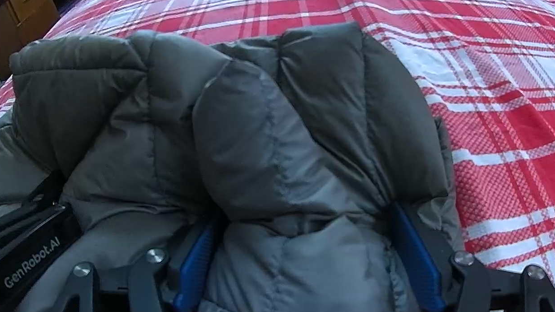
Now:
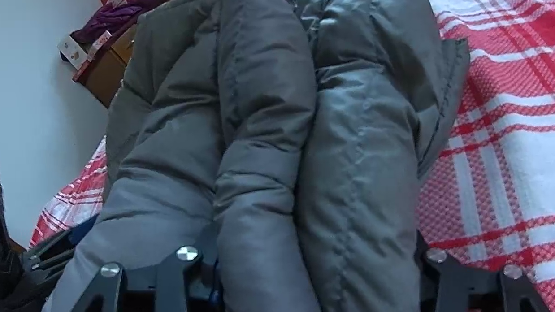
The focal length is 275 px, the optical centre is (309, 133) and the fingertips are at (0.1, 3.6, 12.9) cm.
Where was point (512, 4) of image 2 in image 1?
[488, 82]
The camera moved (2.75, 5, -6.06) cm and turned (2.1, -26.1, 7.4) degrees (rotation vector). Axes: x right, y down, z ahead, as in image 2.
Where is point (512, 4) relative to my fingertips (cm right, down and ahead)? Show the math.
Same point in image 1: (488, 82)
Lens distortion: too large to triangulate
Depth by eye ≈ 16.0 cm
Right of the camera ≈ 16.5 cm
Down from the camera ≈ -10.5 cm
From the fingertips = (right, down, depth) − fingertips = (16.5, -10.5, 16.0) − (0.1, 3.6, 12.9) = (16.4, -14.1, 3.1) cm
Between the fingers? no
